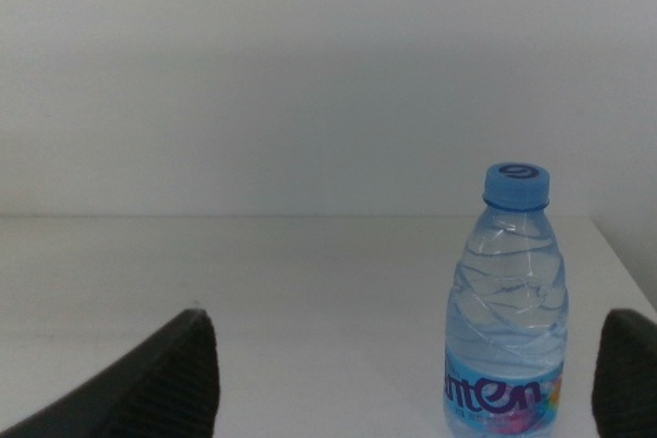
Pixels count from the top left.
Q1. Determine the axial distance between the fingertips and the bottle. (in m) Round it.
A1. 0.17 meters.

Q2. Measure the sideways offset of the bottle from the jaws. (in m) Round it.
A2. 0.06 meters right.

